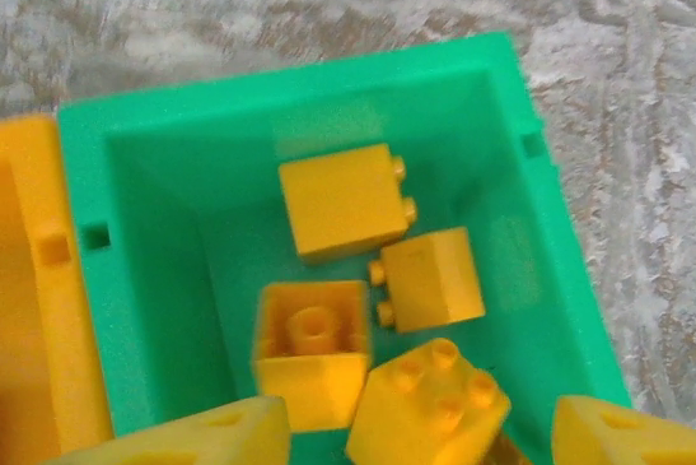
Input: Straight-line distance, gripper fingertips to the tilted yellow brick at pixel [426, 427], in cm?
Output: 5.1 centimeters.
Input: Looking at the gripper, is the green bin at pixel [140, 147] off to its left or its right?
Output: Left.
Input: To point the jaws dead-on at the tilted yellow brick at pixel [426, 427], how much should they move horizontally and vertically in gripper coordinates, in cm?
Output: 0.2 centimeters to the right / 3.7 centimeters down.
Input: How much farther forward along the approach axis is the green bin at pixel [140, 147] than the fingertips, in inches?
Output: 2.2 inches.
